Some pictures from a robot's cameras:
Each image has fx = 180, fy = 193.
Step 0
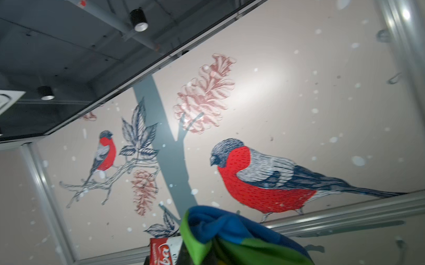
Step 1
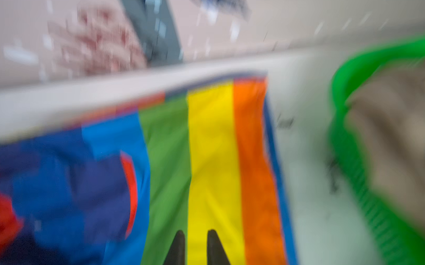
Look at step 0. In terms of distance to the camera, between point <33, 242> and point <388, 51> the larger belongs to point <33, 242>.
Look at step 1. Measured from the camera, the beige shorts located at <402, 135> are 0.134 m away.
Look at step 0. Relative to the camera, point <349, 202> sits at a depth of 0.475 m.
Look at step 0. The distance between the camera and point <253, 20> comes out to 0.488 m.
